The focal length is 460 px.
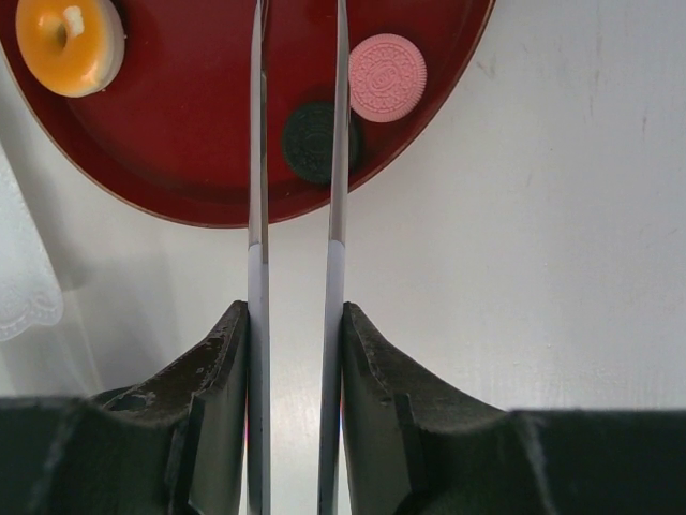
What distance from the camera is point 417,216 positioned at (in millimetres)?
271

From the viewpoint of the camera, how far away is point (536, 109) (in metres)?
0.247

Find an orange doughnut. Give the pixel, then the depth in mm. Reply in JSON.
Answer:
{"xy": [70, 30], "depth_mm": 249}

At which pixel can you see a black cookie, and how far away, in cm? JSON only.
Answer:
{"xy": [308, 140], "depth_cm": 25.7}

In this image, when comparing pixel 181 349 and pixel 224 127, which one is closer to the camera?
pixel 224 127

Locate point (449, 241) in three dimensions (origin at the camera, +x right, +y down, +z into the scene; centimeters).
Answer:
(6.0, -0.9, 27.2)

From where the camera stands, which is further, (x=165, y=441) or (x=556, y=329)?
(x=556, y=329)

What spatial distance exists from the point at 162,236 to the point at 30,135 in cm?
12.3

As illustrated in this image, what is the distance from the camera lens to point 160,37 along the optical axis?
0.891 ft

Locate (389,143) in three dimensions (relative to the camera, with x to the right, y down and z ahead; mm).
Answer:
(25, -62, 255)

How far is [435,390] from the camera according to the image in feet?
0.270

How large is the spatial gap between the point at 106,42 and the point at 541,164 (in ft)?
0.823

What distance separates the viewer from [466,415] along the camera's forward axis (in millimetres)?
66

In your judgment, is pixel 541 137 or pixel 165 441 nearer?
pixel 165 441

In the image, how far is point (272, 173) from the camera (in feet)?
0.915

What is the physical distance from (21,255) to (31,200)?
0.148 feet

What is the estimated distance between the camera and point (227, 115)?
27.6 centimetres

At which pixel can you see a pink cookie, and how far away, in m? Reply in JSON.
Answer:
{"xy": [387, 77], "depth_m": 0.247}

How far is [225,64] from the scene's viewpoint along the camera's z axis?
26.8 cm

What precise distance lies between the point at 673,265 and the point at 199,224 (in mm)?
258
